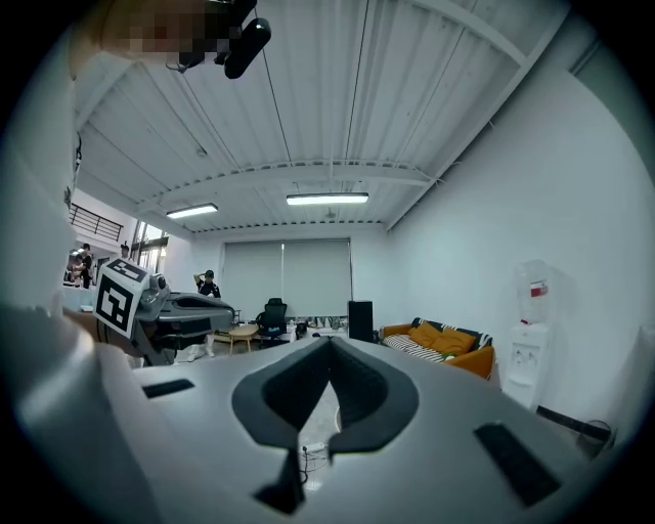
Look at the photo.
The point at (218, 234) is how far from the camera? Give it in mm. 4016 mm
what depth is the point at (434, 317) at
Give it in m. 2.233 m
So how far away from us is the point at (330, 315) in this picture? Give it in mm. 3856 mm
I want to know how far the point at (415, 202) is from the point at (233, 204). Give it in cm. 356.3 cm
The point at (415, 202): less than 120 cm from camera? No
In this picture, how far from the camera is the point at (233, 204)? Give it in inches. 109.2 in
